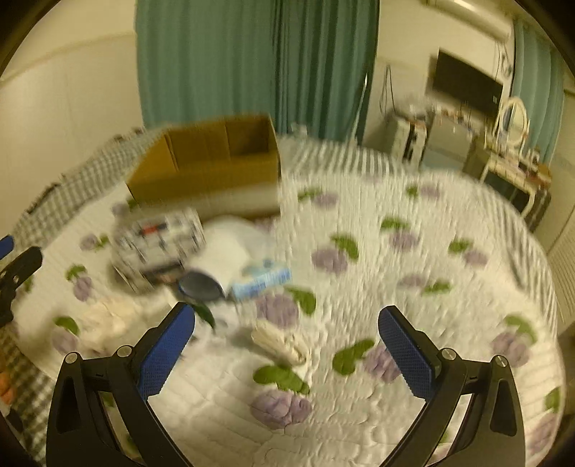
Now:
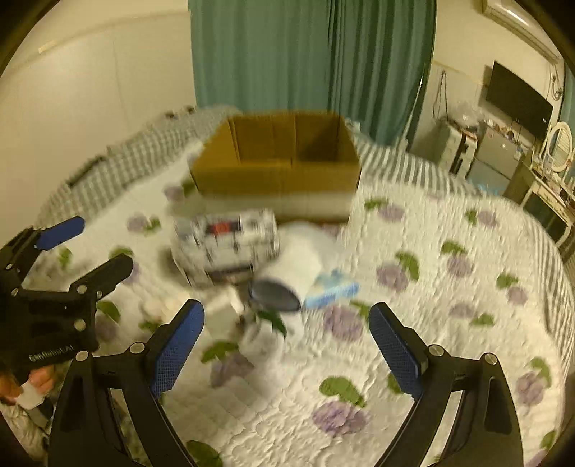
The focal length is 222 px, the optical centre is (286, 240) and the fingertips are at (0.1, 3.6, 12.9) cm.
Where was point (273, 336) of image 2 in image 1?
[201, 328]
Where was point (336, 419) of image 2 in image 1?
[277, 409]
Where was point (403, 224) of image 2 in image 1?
[338, 208]
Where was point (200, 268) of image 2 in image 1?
[135, 270]
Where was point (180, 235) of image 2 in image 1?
[116, 241]
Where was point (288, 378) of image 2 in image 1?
[220, 368]
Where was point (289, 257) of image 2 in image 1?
[213, 250]
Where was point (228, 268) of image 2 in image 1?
[159, 267]
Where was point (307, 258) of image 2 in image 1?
[232, 248]
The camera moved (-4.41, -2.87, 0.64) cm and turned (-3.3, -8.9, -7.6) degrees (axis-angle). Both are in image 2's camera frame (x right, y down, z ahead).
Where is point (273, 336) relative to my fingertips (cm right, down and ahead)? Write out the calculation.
In image 1: (201, 328)
Lens distortion: too large to triangulate
Estimated depth ≈ 18.4 cm
Right of the camera ≈ -1.2 cm
Down from the camera ≈ 8.5 cm
Offset = (right, down, depth) − fingertips = (-1.2, 8.5, 18.4) − (0.1, 3.6, 12.9) = (-1.3, 4.9, 5.5) cm
Between the fingers? no
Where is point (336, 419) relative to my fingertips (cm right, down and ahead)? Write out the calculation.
In image 1: (277, 409)
Lens distortion: too large to triangulate
Estimated depth ≈ 14.1 cm
Right of the camera ≈ 4.3 cm
Down from the camera ≈ 15.4 cm
Offset = (right, down, depth) − fingertips = (4.3, 15.4, 14.1) − (0.1, 3.6, 12.9) = (4.2, 11.8, 1.2) cm
Between the fingers? no
